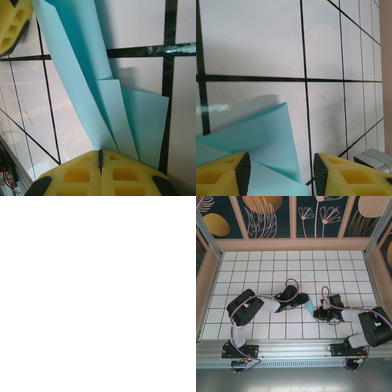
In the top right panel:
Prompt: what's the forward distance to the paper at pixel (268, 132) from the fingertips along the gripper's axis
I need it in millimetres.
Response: The paper at pixel (268, 132): 28mm.

